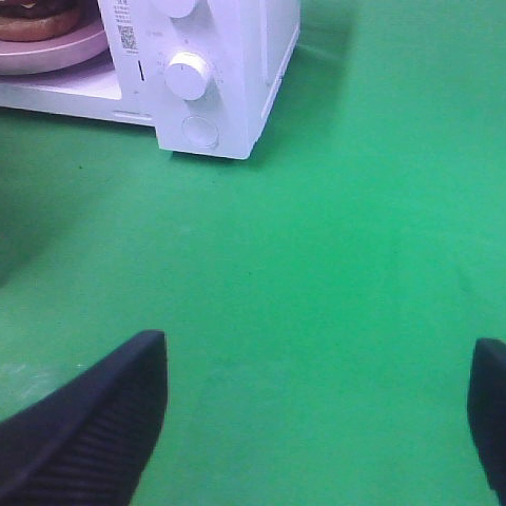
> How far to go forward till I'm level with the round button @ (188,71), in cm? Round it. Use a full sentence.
Along the tool axis, the round button @ (188,71) sits beyond the tool tip by 36 cm.
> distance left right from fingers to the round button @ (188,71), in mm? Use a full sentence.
The arm's lateral step to align the jaws with the round button @ (188,71) is 106 mm left.
